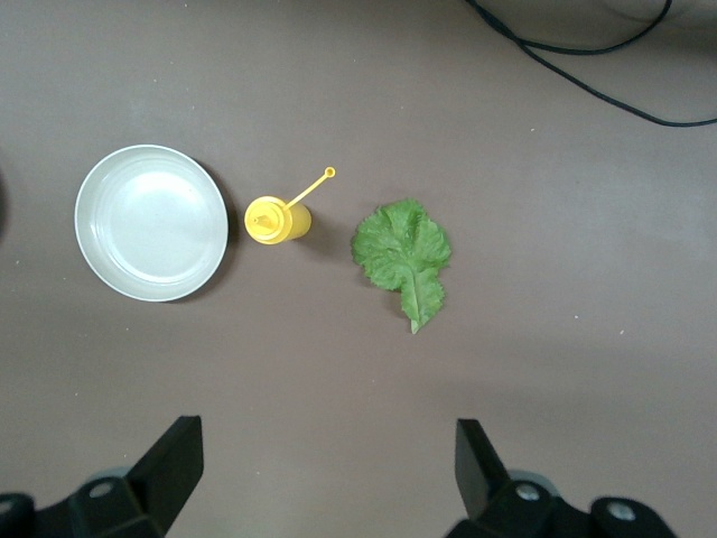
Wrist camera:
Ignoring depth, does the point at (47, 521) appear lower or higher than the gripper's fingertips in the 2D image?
lower
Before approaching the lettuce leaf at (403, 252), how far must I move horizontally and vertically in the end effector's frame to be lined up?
6.8 centimeters right, then 3.8 centimeters up
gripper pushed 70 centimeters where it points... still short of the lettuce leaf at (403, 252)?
no
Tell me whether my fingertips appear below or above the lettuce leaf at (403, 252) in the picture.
below
